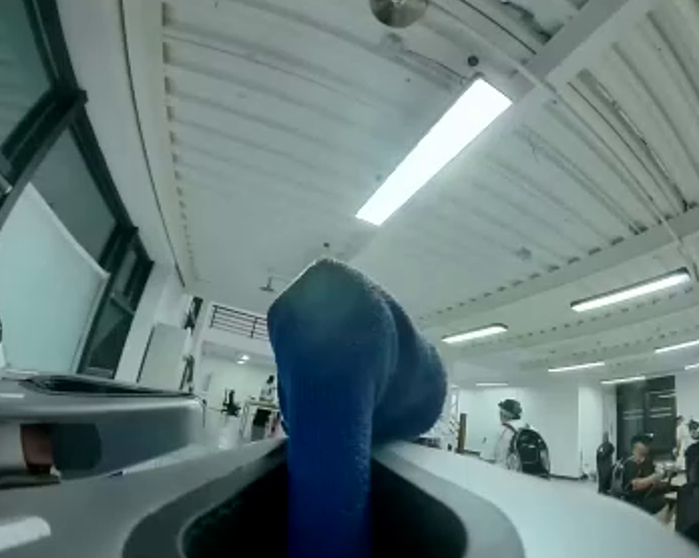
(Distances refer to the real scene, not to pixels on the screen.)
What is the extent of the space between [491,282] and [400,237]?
1290mm

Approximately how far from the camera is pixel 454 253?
9.177ft

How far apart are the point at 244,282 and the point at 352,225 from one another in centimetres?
229.7

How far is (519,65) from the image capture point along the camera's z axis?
986 mm

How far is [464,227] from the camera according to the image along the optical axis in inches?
94.73

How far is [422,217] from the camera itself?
2377mm

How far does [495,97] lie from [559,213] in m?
1.461

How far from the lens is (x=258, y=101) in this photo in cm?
155.4

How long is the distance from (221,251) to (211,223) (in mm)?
607

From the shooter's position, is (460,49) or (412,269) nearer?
(460,49)

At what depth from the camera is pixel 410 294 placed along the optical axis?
12.558 ft

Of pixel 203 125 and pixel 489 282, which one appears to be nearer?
pixel 203 125

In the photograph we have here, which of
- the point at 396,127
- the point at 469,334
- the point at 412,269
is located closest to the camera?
the point at 396,127

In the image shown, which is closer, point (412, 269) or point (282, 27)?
point (282, 27)

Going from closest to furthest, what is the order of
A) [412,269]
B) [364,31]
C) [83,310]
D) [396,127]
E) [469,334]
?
[364,31]
[396,127]
[83,310]
[412,269]
[469,334]

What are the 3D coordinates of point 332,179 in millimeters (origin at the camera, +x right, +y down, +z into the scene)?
(-120, -715, 2107)

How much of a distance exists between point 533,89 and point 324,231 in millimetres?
1997

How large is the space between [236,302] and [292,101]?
136.73 inches

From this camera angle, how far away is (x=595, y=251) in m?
2.325

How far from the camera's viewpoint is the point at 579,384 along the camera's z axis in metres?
4.565

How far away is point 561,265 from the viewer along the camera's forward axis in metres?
2.642

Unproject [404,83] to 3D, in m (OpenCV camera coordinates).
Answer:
(0.283, -0.987, 1.369)

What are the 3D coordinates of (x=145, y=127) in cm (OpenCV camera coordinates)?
(-125.0, -95.2, 153.9)
